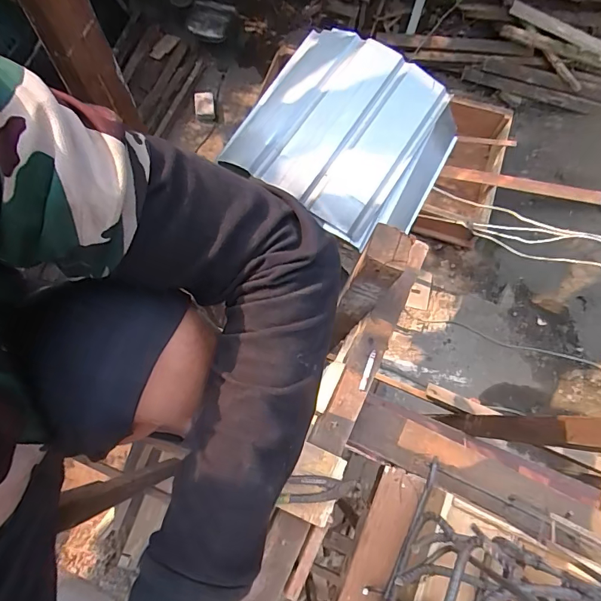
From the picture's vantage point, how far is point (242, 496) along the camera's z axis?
22.1 centimetres

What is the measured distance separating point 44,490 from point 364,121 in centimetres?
190.4

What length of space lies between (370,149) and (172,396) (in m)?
1.84

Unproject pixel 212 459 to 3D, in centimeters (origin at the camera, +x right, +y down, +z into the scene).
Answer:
(-4.8, 8.7, 22.9)

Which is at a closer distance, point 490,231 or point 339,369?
point 339,369

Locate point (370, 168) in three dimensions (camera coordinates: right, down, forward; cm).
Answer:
(32.0, -60.0, 190.3)

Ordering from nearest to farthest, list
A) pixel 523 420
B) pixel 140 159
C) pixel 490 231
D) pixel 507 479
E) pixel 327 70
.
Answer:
pixel 140 159, pixel 507 479, pixel 523 420, pixel 327 70, pixel 490 231

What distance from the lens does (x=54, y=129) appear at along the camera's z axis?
19.1cm

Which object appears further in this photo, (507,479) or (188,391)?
(507,479)

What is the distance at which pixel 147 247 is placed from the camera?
0.23 metres

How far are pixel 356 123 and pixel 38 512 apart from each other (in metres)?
1.93

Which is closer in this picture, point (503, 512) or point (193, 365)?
point (193, 365)

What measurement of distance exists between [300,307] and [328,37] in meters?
2.24

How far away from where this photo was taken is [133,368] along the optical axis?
0.819 ft

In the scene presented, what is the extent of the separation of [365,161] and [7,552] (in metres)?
1.83

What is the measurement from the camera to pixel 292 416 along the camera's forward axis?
245 millimetres

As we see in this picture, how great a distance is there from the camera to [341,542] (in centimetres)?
149.6

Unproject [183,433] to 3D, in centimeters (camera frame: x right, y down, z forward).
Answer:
(-17.0, 19.3, 60.8)

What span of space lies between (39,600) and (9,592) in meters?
0.03

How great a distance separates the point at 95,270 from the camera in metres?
0.23

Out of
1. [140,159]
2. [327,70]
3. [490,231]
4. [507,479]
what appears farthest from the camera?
[490,231]

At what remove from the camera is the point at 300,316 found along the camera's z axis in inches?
10.05

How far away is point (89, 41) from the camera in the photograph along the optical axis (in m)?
0.51
